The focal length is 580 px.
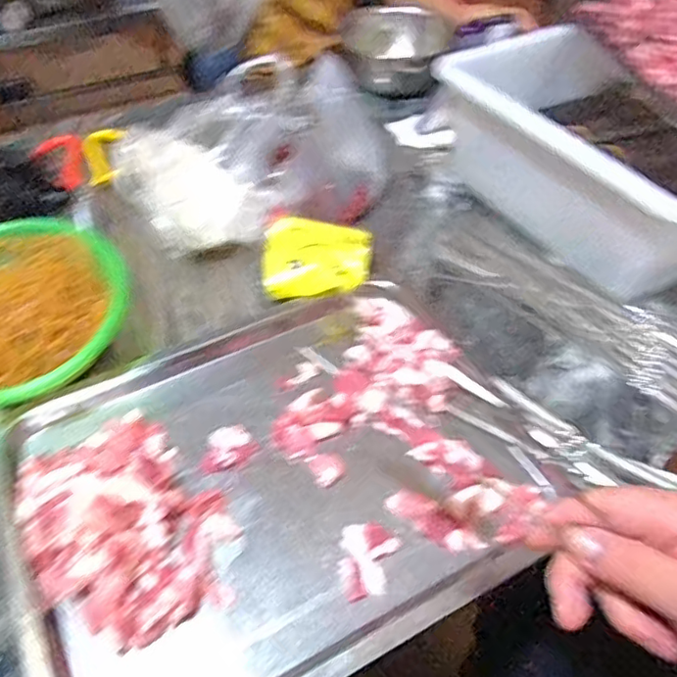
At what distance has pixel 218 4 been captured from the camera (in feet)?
2.215

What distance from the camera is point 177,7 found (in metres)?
0.666

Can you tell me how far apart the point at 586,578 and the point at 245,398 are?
0.934ft

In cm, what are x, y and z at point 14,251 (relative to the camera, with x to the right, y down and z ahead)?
(-28.7, -7.7, 49.4)

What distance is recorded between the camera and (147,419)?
18.32 inches

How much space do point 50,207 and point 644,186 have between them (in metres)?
0.593

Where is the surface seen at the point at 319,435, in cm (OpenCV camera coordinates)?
(-1.5, 7.8, 46.9)

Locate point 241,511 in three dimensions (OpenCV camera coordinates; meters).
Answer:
(-0.072, 0.128, 0.428)

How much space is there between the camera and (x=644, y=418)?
1.750 ft

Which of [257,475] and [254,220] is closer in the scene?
[257,475]

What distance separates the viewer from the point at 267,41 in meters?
1.021

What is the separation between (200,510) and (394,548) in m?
0.142

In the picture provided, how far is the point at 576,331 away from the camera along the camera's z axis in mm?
595

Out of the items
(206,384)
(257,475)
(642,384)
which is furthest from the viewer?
(642,384)

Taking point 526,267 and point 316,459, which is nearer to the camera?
point 316,459

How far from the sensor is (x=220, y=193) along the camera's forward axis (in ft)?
1.929

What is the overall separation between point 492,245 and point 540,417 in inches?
9.70

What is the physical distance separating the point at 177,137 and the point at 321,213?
0.201 metres

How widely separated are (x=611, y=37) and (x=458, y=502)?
63.1cm

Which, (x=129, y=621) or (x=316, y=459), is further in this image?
(x=316, y=459)

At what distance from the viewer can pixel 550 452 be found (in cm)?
47.5

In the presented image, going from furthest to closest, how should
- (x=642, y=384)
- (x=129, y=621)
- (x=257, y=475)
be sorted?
1. (x=642, y=384)
2. (x=257, y=475)
3. (x=129, y=621)

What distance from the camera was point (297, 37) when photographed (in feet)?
3.407
